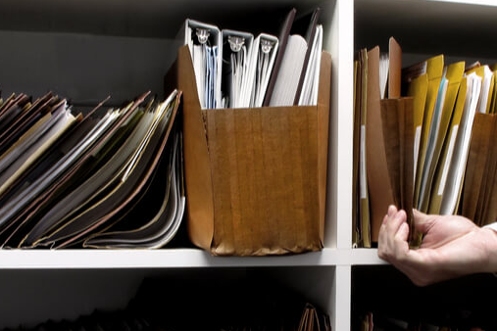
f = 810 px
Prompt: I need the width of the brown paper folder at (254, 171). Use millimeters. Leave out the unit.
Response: 199

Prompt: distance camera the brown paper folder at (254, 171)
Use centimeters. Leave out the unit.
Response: 108.2

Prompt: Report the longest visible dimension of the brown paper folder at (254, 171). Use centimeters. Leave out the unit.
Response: 30.4

